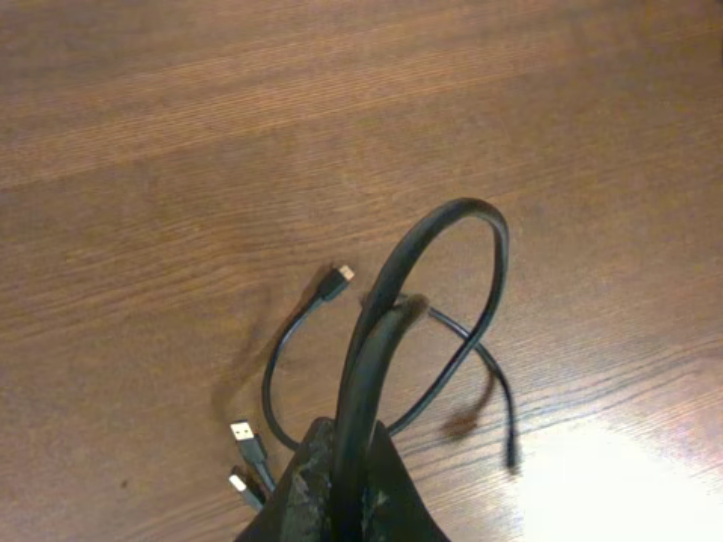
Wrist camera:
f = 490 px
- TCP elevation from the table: 25 cm
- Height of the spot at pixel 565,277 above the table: 0 cm
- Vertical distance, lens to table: 35 cm
